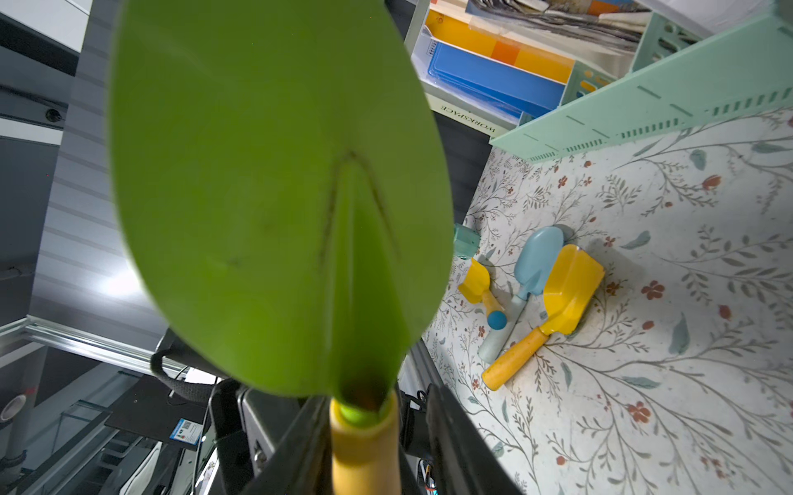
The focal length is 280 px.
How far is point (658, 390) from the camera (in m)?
0.22
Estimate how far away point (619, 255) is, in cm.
28.4
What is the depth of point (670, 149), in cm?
27.1
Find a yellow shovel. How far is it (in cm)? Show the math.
Position in the image: (576, 274)
Opposite edges: (514, 373), (589, 255)
Apparent size = √((589 − 514)² + (373 − 255)²) = 140 px
Physical size ≈ 16.0 cm
Distance from the camera = focal length × physical size ÷ apparent size = 280 × 16.0 ÷ 140 = 32.0 cm
